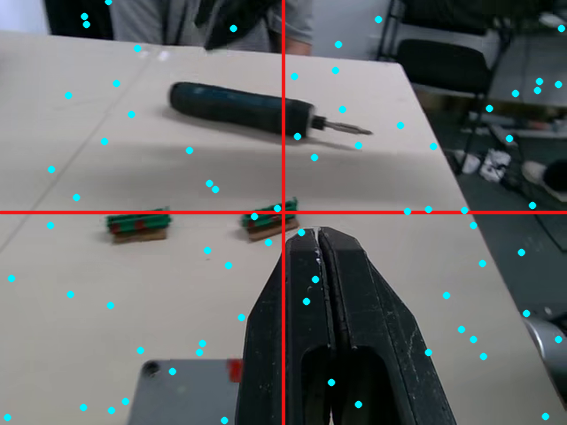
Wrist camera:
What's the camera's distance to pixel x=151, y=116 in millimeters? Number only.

401

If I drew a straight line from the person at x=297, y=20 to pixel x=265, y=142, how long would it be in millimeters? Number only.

537

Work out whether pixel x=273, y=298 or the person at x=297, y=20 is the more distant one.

person at x=297, y=20

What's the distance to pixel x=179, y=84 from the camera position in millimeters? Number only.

405

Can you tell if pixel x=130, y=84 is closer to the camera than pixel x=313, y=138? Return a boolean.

false

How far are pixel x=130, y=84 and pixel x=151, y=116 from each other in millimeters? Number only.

99

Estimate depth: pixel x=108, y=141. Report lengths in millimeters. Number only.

360

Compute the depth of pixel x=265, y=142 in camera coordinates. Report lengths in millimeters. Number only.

375

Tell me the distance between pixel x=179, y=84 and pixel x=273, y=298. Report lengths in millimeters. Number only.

393

